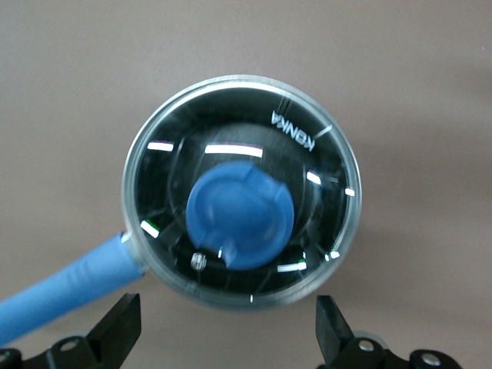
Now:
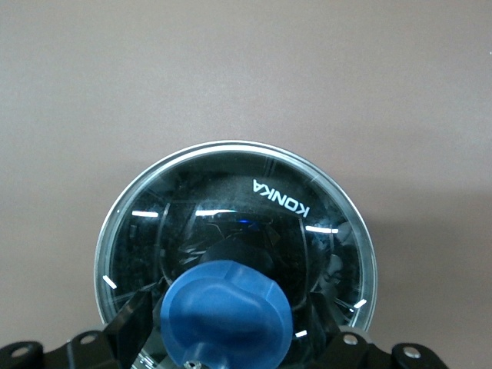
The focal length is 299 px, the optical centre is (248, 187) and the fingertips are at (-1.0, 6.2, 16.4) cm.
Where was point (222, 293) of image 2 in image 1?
[238, 192]
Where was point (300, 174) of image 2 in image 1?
[310, 114]
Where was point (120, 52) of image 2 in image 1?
out of view
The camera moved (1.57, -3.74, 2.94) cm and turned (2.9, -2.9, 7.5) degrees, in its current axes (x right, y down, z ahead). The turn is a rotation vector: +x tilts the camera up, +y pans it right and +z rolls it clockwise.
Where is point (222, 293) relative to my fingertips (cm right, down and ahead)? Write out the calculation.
In image 1: (238, 192)
Lens distortion: small
With the camera's turn undone = (238, 192) rotated by (-2.9, 2.9, -7.5) degrees = (255, 207)
Shift in y = 207 - 293 = -86 px
Pixels from centre = 207 - 187 = 20 px
Depth = (focal length * move down - pixels from centre * move ahead) / shift = (299 * (-3.74) - 20 * 2.94) / (-86) = (-1118.26 - 58.8) / (-86) = -1177.06 / (-86) = 13.7 cm
Right of the camera = (x - centre x) * depth / focal length = (222 - 248) * 13.7 / 299 = -1.2 cm
Down from the camera = (y - centre y) * depth / focal length = (293 - 187) * 13.7 / 299 = 4.9 cm
From the fingertips = (right, down, depth) - fingertips = (-1.2, 4.9, 13.7) - (-1.0, 6.2, 16.4) = (-0.2, -1.3, -2.7) cm
Would the fingertips close on that exact spot? maybe
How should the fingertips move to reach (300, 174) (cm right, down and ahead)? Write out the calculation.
In image 1: (310, 114)
Lens distortion: small
With the camera's turn undone = (310, 114) rotated by (-2.9, 2.9, -7.5) degrees = (316, 121)
Shift in y = 121 - 174 = -53 px
Pixels from centre = 121 - 187 = -66 px
Depth = (focal length * move down - pixels from centre * move ahead) / shift = (299 * (-3.74) - (-66) * 2.94) / (-53) = (-1118.26 - (-194.04)) / (-53) = -924.22 / (-53) = 17.4 cm
Right of the camera = (x - centre x) * depth / focal length = (300 - 248) * 17.4 / 299 = 3.0 cm
Down from the camera = (y - centre y) * depth / focal length = (174 - 187) * 17.4 / 299 = -0.8 cm
From the fingertips = (right, down, depth) - fingertips = (3.0, -0.8, 17.4) - (-1.0, 6.2, 16.4) = (4.0, -7.0, 1.0) cm
Would the fingertips close on that exact spot? no
